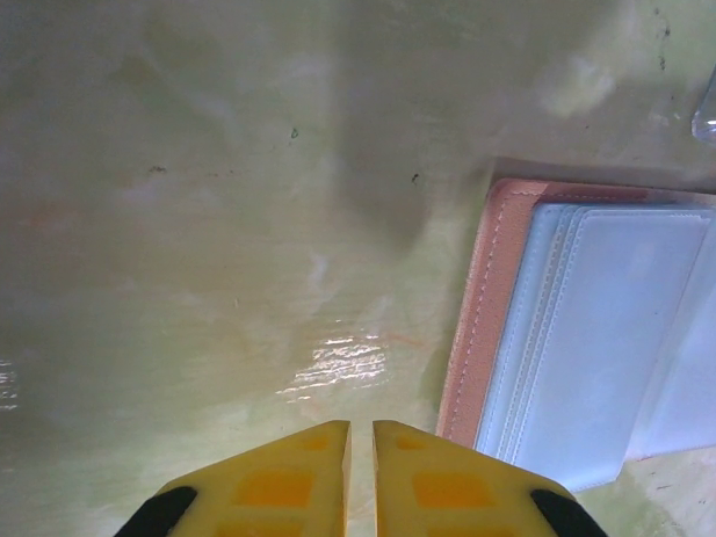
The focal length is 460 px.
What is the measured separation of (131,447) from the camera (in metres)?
0.09

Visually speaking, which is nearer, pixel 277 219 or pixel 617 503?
pixel 277 219

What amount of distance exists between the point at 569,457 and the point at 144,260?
0.443 feet

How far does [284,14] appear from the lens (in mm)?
76

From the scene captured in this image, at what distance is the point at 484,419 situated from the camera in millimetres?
126

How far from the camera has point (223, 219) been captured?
0.275 ft

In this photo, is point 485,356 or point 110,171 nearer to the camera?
point 110,171

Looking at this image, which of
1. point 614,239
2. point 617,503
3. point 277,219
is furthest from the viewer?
point 617,503

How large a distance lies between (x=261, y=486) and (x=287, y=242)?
1.74 inches

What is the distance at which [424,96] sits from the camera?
9.3cm

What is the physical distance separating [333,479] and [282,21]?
7.4 cm

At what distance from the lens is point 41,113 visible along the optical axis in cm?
6.7

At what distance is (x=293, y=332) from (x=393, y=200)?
3.6cm

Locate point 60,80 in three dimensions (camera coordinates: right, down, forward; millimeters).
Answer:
(-44, -28, 66)

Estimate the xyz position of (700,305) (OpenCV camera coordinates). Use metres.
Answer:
(0.111, 0.012, 0.147)

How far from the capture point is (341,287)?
0.10m

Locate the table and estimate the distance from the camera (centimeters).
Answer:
(333,365), 10.7 centimeters

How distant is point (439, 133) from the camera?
0.10m
